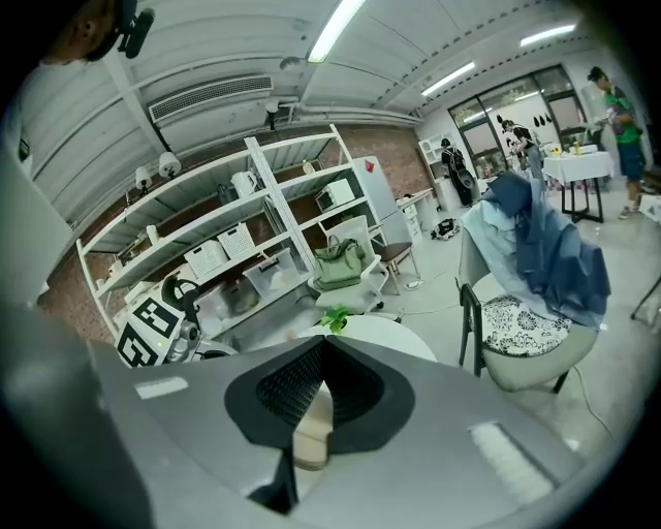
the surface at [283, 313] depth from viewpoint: 183.7 centimeters
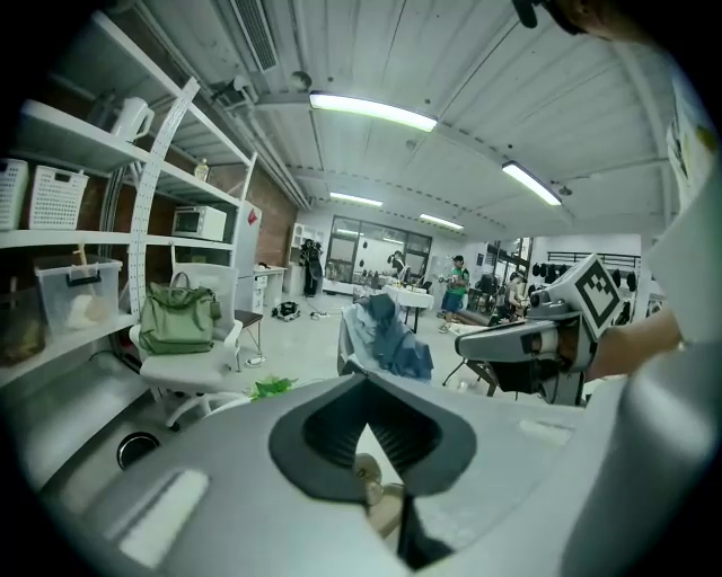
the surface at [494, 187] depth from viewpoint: 222.4 centimeters
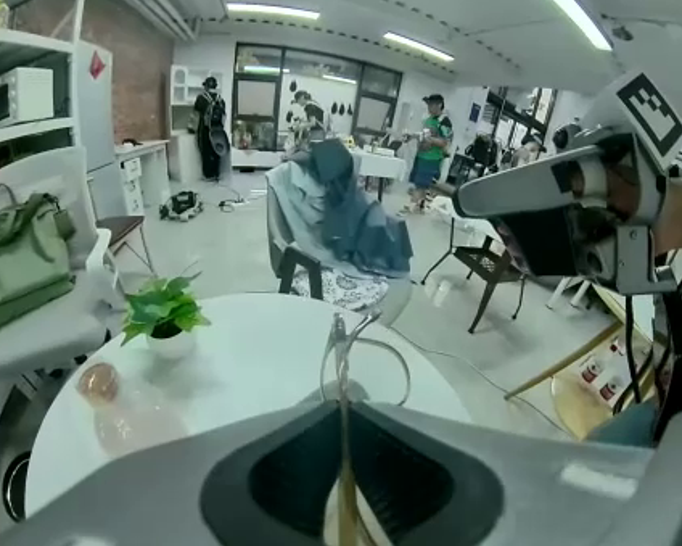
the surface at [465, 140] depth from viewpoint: 502.8 centimeters
